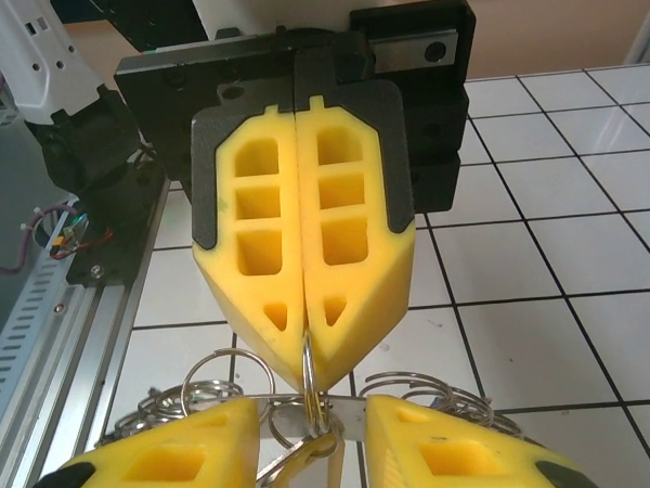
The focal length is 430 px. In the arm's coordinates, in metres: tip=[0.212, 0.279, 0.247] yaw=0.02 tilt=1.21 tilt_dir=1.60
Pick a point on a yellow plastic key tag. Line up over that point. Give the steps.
Yellow plastic key tag: pixel (304, 479)
Going straight down, the gripper lands at: (313, 429)
Error right in the image ≈ -0.003 m
Error up in the image ≈ -0.004 m
Image right, in the arm's axes = (cos(yaw), sin(yaw)) = (cos(0.02), sin(0.02)) = (1.000, 0.020)
Image up, in the arm's axes = (-sin(yaw), cos(yaw)) = (-0.020, 1.000)
Move = error right × image right + error up × image up = -0.003 × (1.000, 0.020) + (-0.004) × (-0.020, 1.000) = (-0.003, -0.004) m
Goal = tip + move = (0.212, 0.279) + (-0.003, -0.004) = (0.209, 0.275) m
Distance to move = √((-0.003)² + (-0.004)²) = 0.005 m
Lined up before moving (within 0.02 m)? 0.005 < 0.02, so yes
